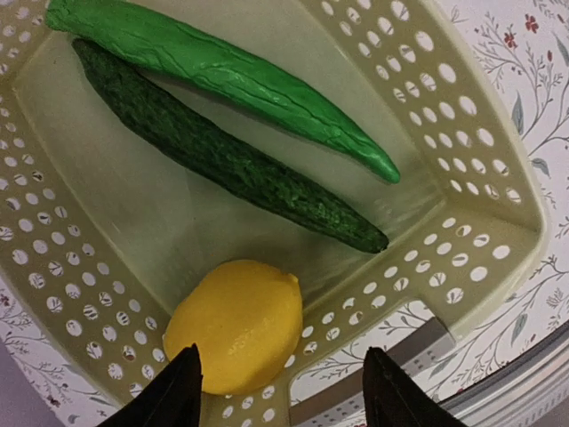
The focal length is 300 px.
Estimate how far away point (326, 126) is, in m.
0.144
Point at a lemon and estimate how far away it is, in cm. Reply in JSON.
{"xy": [242, 316], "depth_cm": 13.0}
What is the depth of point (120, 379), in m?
0.118
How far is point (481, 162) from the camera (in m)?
0.113
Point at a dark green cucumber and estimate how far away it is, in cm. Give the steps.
Position in the image: (184, 135)
Edge pixels: (208, 178), (234, 137)
Apparent size = √((234 − 208)² + (178 − 137)²) = 49 px
Actual size ≈ 2.4 cm
Distance = focal length × actual size / apparent size = 300 × 2.4 / 49 = 14.7 cm
